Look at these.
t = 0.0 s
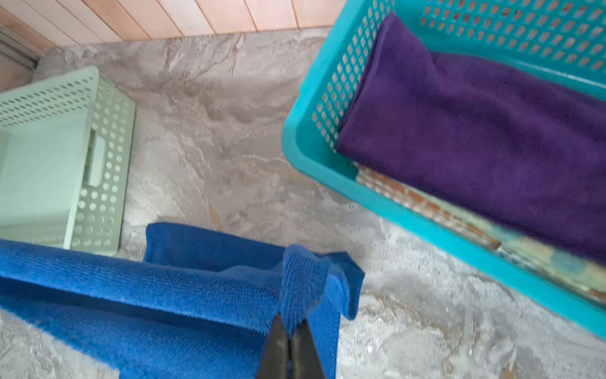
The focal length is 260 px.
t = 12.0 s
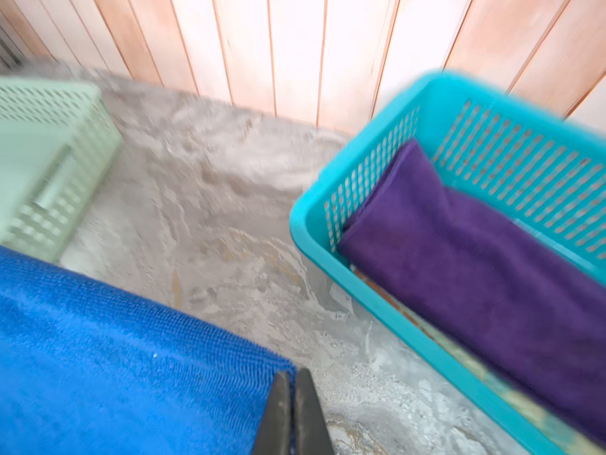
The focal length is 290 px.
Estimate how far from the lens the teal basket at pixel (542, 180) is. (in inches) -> About 12.3 inches from the camera.
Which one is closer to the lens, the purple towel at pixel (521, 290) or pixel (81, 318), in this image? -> That would be pixel (81, 318).
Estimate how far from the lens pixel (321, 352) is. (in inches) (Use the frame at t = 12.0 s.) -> I'd say 11.4 inches.
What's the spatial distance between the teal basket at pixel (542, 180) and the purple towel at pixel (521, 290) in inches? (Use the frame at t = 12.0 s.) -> Estimated: 4.9 inches.
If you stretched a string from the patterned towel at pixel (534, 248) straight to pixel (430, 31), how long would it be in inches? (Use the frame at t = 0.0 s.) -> Estimated: 9.7 inches.
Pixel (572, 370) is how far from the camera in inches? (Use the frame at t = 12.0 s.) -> The depth is 9.3 inches.
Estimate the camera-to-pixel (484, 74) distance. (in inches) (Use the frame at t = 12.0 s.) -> 12.4 inches.
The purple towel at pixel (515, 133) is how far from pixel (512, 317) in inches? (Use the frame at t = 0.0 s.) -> Just about 6.3 inches.
